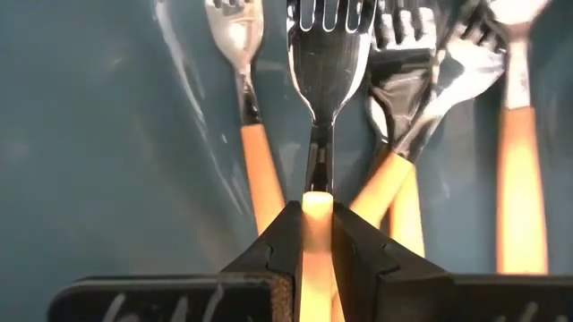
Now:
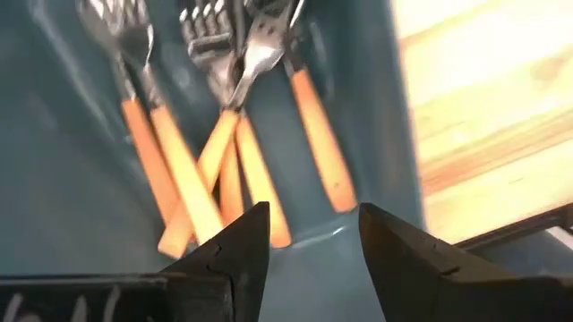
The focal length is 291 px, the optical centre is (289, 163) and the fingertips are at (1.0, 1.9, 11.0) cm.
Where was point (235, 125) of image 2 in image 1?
[403, 179]
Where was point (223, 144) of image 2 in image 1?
[384, 202]
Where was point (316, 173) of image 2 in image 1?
[492, 256]
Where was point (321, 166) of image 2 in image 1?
[504, 250]
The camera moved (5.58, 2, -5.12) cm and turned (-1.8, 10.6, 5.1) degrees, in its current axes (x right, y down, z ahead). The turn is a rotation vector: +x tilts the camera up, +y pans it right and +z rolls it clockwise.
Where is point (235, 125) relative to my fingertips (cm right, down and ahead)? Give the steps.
In image 1: (403, 179)
Lens distortion: small
Without the rotation = (403, 179) rotated by (1.8, -10.6, -5.1) degrees = (345, 162)
Disparity in x = 345 - 235 = 110 px
Pixels from centre = 345 - 289 = 56 px
Depth = (focal length × move right - pixels from centre × move ahead) / disparity = (291 × 5.58 - 56 × (-5.12)) / 110 = (1623.78 - (-286.72)) / 110 = 1910.5 / 110 = 17.4 cm
Right of the camera = (x - centre x) × depth / focal length = (235 - 289) × 17.4 / 291 = -3.2 cm
Down from the camera = (y - centre y) × depth / focal length = (125 - 163) × 17.4 / 291 = -2.3 cm
Offset = (right, down, depth) - fingertips = (-3.2, -2.3, 17.4) - (1.0, 1.9, 11.0) = (-4.2, -4.2, 6.4) cm
Is that point where the fingertips would close? no
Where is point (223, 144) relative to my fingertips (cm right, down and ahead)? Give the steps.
In image 1: (384, 202)
Lens distortion: small
Without the rotation = (384, 202) rotated by (1.8, -10.6, -5.1) degrees = (330, 185)
Disparity in x = 330 - 223 = 107 px
Pixels from centre = 330 - 289 = 41 px
Depth = (focal length × move right - pixels from centre × move ahead) / disparity = (291 × 5.58 - 41 × (-5.12)) / 107 = (1623.78 - (-209.92)) / 107 = 1833.7 / 107 = 17.1 cm
Right of the camera = (x - centre x) × depth / focal length = (223 - 289) × 17.1 / 291 = -3.9 cm
Down from the camera = (y - centre y) × depth / focal length = (144 - 163) × 17.1 / 291 = -1.1 cm
Offset = (right, down, depth) - fingertips = (-3.9, -1.1, 17.1) - (1.0, 1.9, 11.0) = (-4.9, -3.0, 6.1) cm
Is that point where the fingertips would close? no
